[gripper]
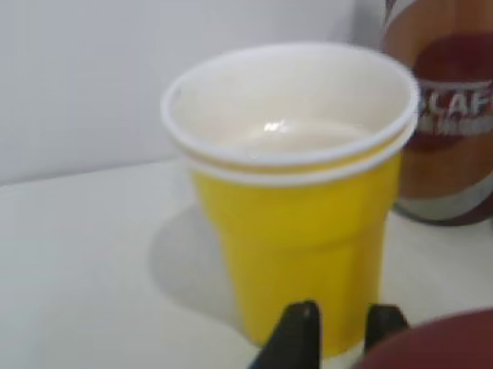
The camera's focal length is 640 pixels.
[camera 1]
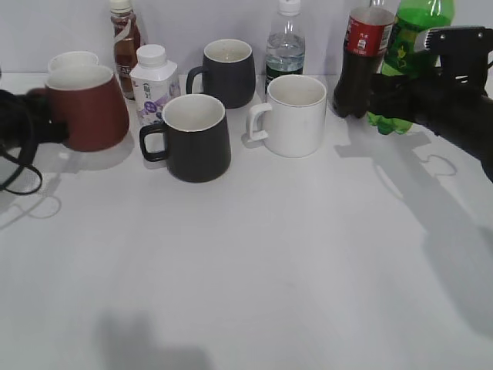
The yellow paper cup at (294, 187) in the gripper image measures 0.057 m across.
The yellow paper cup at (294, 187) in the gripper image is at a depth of 0.156 m.
